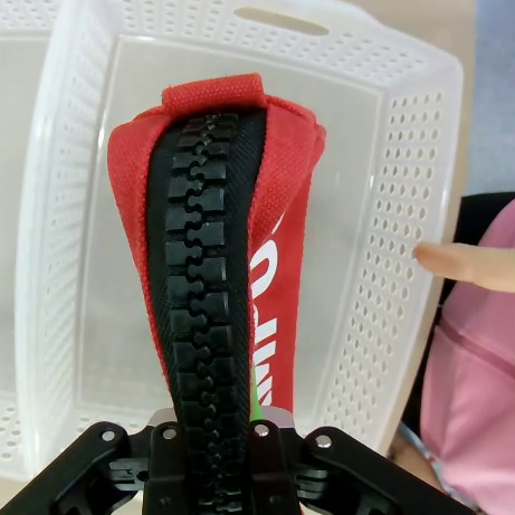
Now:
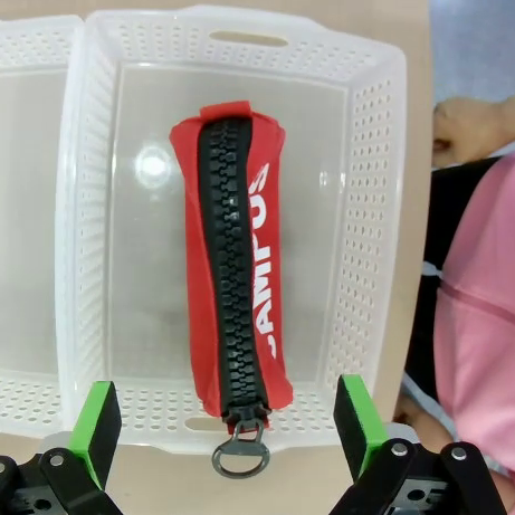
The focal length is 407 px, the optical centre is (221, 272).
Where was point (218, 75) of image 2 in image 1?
[234, 60]
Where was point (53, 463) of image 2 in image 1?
on the gripper
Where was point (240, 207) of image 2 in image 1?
moved
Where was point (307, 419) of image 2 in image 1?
hidden
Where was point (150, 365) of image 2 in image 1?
[125, 393]
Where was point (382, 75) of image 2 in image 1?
[432, 86]
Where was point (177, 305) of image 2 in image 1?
hidden
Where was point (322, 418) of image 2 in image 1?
hidden
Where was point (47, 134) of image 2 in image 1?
[22, 114]
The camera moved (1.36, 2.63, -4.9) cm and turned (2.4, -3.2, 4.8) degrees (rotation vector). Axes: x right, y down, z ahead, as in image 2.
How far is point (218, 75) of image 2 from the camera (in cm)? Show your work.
Same point in image 1: (234, 60)
Lens distortion: too large to triangulate
Depth by eye ≈ 29.4 cm
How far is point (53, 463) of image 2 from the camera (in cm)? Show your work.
Same point in image 1: it moves with the camera, so can't triangulate
Depth by eye ≈ 9.0 cm
